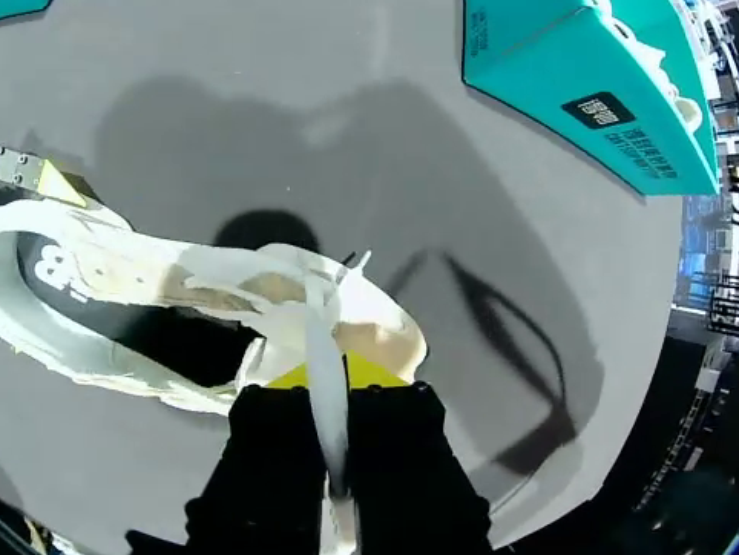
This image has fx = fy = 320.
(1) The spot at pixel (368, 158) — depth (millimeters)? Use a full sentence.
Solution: The camera sees the spot at pixel (368, 158) at a depth of 216 mm.
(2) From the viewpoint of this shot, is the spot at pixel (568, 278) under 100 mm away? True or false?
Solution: False
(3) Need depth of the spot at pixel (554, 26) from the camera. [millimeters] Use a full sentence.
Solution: The spot at pixel (554, 26) appears at a camera distance of 129 mm.
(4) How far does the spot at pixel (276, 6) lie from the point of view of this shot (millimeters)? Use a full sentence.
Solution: Looking through the camera, the spot at pixel (276, 6) is about 174 mm away.
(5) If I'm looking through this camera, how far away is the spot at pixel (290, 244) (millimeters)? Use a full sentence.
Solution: The spot at pixel (290, 244) is at a depth of 208 mm.
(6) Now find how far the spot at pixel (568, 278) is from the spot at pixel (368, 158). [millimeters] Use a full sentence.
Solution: A string stretched from the spot at pixel (368, 158) to the spot at pixel (568, 278) would measure 244 mm.
